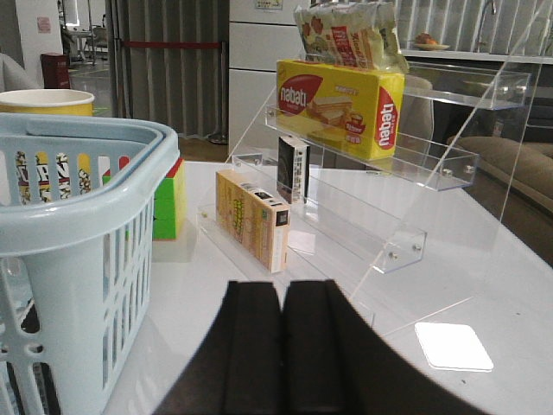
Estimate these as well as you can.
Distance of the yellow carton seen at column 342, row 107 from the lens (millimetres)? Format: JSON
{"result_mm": 481}
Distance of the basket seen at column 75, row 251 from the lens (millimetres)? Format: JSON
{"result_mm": 225}
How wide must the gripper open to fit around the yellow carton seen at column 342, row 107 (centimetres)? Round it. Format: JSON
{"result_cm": 9}
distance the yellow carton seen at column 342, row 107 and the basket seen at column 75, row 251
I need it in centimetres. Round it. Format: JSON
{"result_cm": 34}
